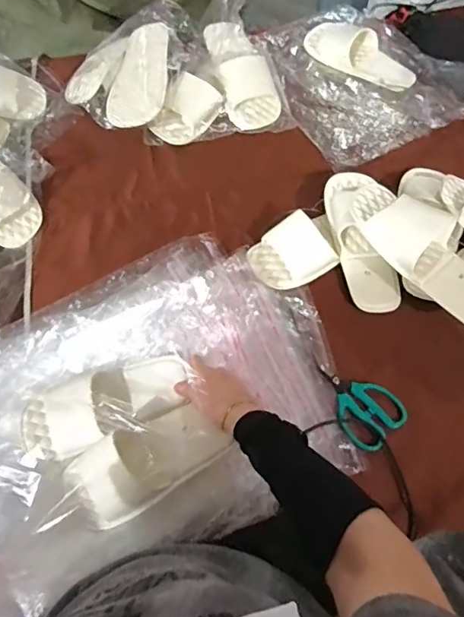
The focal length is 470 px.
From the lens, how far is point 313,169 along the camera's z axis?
844 mm

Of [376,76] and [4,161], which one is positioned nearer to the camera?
[4,161]

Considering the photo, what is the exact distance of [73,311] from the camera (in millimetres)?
671

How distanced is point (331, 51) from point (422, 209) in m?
0.45

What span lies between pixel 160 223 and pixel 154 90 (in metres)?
0.23

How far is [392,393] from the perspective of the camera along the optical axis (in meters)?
0.68

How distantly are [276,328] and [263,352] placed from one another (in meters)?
0.04

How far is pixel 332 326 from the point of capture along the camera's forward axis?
70.9cm

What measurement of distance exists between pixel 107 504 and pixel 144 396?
14.4 cm

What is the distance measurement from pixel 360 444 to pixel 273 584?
25.5cm

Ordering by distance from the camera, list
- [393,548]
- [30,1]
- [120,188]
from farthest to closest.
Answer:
1. [30,1]
2. [120,188]
3. [393,548]

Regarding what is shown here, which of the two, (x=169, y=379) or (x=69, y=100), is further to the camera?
(x=69, y=100)

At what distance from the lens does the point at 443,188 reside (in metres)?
0.73

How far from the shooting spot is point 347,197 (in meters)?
0.73

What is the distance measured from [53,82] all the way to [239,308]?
638mm

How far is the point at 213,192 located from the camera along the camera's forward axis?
84.3 centimetres

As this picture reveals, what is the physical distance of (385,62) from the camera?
90.3 centimetres

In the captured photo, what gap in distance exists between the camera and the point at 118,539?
1.874 feet

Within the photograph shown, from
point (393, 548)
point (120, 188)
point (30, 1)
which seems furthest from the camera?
point (30, 1)

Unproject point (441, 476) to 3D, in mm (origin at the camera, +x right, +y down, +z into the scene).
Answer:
(281, 226, 628)

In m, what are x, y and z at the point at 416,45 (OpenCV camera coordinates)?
(0.367, -0.523, 0.934)

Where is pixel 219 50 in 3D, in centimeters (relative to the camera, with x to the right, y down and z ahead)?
(-2.4, -49.7, 91.1)

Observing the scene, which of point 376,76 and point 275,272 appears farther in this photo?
point 376,76
